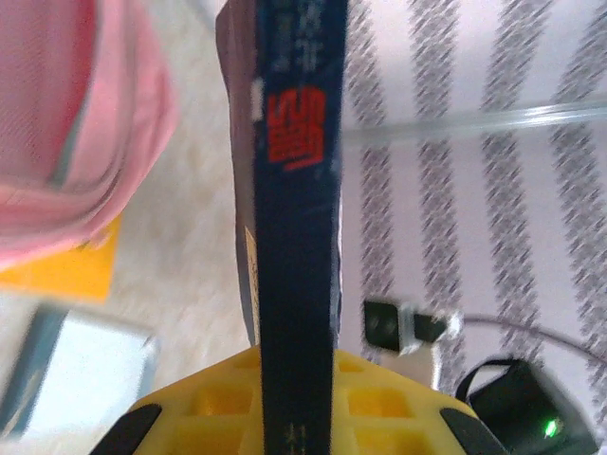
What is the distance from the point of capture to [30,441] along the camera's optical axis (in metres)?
0.294

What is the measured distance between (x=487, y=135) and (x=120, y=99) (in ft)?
2.622

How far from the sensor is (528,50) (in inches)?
25.50

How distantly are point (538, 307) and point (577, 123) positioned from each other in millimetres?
396

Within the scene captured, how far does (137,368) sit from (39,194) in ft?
0.888

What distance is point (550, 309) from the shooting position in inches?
27.64

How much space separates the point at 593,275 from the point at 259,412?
2.785ft

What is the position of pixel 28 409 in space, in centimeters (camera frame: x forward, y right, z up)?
(28.8, -21.0, -14.0)

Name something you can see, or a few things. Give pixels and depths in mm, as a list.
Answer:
- bag [65,124]: 228 mm

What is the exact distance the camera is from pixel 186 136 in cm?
51.4

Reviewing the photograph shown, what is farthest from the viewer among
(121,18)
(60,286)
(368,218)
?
(368,218)

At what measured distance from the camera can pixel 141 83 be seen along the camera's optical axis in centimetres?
30.2

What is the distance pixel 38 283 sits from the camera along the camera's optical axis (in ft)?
0.954

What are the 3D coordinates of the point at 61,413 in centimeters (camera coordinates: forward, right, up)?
(31.7, -20.3, -15.8)

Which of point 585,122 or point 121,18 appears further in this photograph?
point 585,122

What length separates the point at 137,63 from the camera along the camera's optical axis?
0.295 m

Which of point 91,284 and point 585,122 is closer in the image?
point 91,284

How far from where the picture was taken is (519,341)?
705 mm
